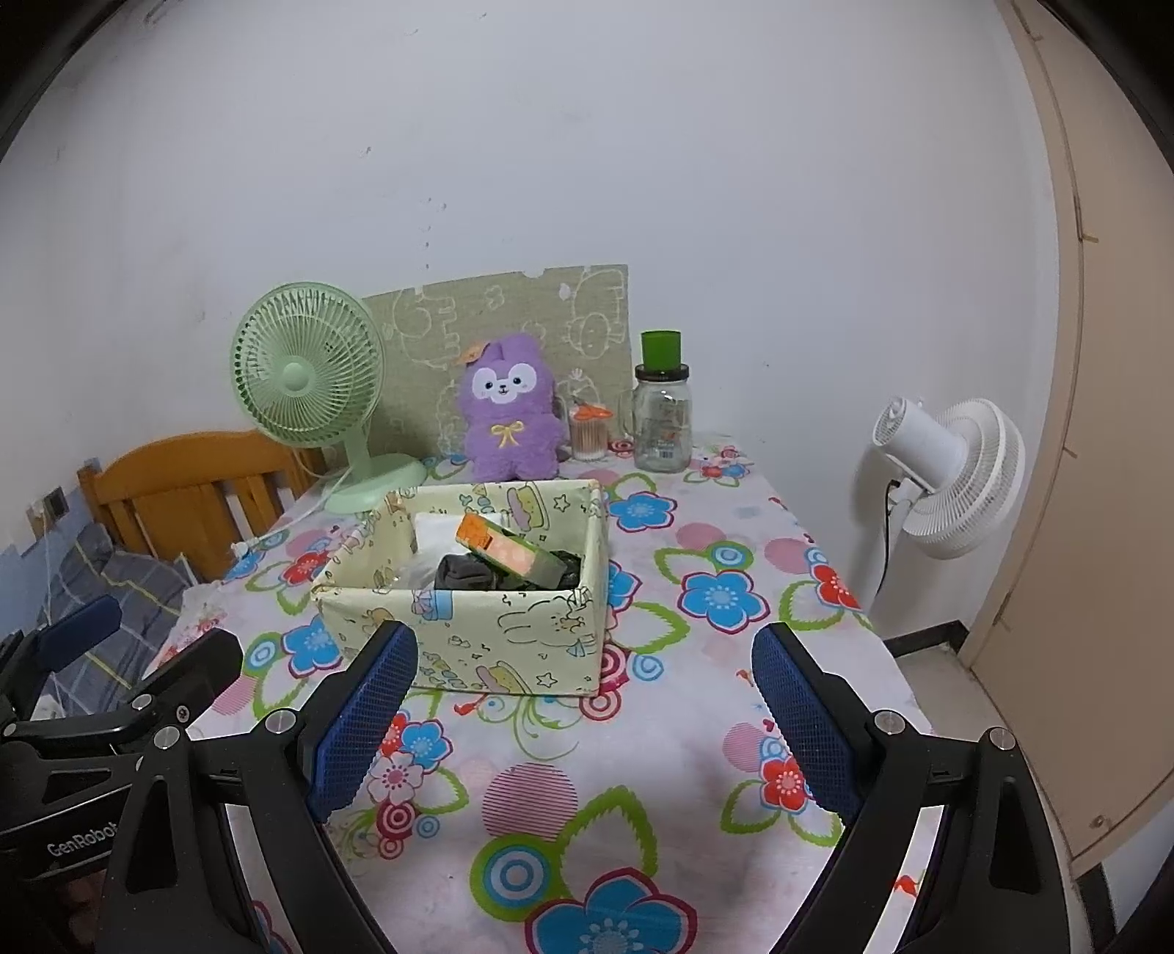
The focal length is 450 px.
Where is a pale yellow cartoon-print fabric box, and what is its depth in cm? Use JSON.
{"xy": [519, 643], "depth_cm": 27.1}
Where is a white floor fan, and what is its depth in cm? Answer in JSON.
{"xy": [960, 459], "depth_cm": 53.9}
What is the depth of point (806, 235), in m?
0.58
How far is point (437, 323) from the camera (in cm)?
64.7
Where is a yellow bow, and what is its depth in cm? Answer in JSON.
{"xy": [503, 432], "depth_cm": 59.5}
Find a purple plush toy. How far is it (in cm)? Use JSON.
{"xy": [507, 389], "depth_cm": 60.4}
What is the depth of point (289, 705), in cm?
29.0
